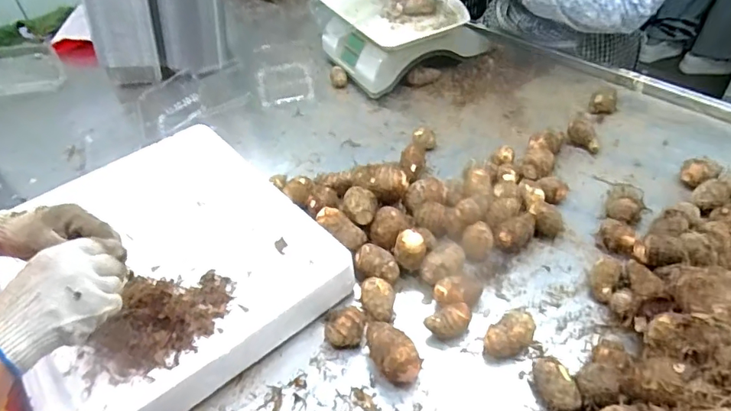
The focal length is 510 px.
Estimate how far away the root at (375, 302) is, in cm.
66.8
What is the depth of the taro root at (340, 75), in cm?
107.4
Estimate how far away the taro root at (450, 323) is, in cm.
63.6
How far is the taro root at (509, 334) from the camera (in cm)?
61.7
